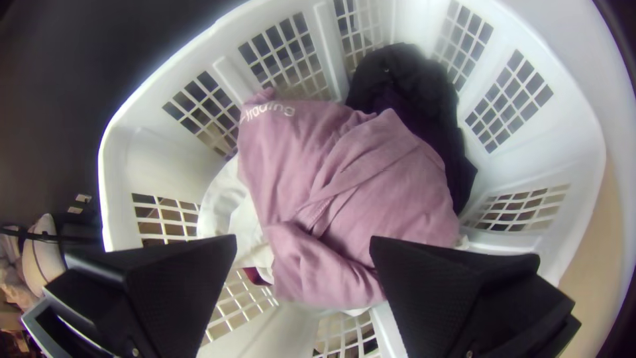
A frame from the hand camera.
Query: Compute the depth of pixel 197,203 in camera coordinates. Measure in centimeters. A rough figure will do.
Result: 33
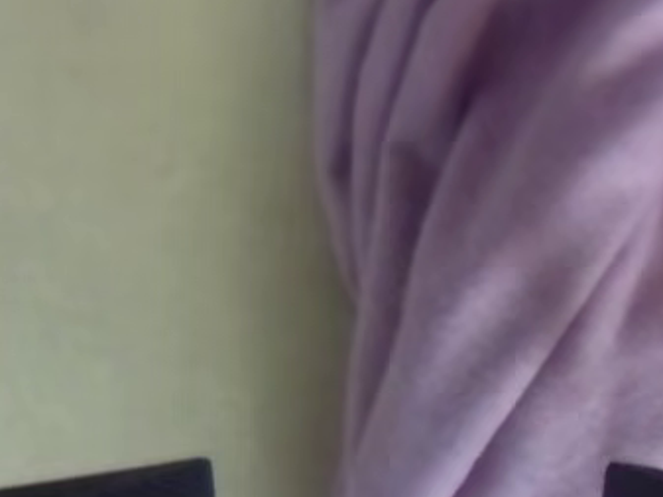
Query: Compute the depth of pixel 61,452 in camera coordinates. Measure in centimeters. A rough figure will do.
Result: 18
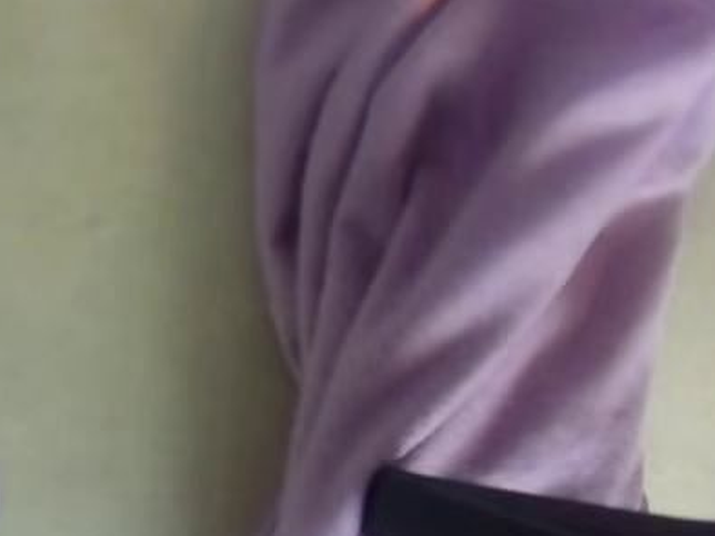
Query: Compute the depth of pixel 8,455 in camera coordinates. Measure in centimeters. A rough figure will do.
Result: 14
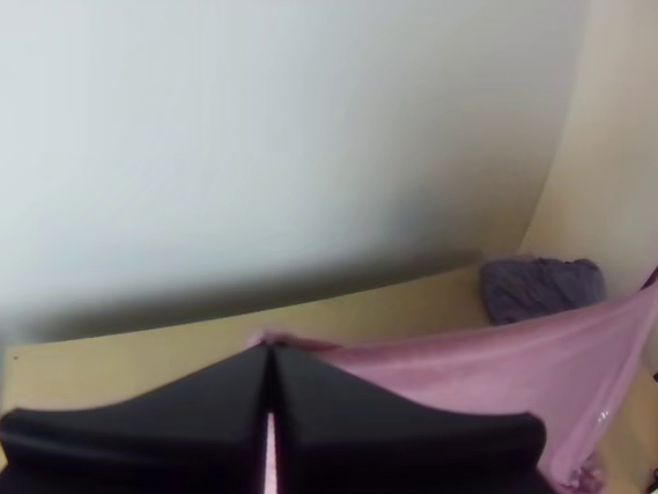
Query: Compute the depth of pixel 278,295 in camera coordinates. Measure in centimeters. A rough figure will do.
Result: 96
